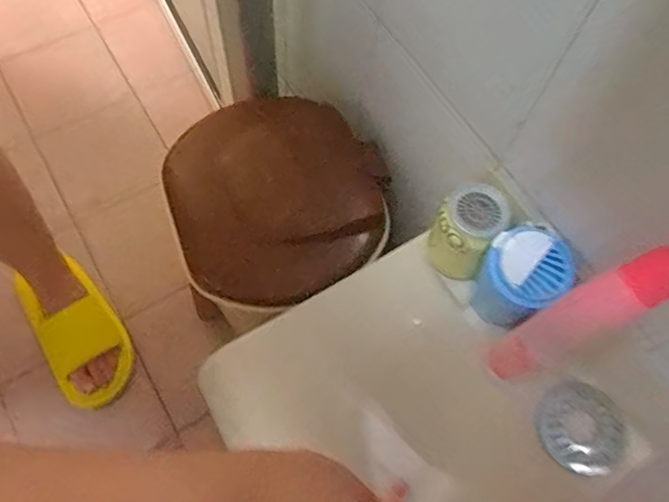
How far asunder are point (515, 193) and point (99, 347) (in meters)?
0.66

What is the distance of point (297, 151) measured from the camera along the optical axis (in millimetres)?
679

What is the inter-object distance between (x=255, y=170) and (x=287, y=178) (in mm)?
42

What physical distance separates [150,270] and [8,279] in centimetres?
21.8

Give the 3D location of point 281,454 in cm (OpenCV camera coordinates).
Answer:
(-3.4, 13.2, 35.8)

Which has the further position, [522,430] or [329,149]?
[329,149]

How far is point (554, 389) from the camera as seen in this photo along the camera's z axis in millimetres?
526

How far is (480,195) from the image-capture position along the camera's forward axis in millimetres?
514

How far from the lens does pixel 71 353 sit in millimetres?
829

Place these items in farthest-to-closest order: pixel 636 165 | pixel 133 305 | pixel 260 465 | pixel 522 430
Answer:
pixel 133 305, pixel 522 430, pixel 636 165, pixel 260 465

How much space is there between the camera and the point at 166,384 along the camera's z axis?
0.88m

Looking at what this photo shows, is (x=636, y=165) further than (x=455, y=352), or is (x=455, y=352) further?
(x=455, y=352)

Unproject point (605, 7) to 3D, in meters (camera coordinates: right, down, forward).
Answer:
(0.180, -0.162, 0.366)

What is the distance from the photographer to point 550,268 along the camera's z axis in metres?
0.47

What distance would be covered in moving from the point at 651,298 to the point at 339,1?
0.46m

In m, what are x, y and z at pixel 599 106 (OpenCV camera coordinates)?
(0.195, -0.106, 0.403)

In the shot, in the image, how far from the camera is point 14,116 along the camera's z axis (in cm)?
106.7

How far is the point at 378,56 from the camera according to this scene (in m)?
0.61

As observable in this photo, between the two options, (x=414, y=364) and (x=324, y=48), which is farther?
(x=324, y=48)

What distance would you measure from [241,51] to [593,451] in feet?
1.88

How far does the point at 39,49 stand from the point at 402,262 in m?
1.01

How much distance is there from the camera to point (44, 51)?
1.16m

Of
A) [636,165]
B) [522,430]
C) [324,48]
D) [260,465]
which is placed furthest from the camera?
[324,48]
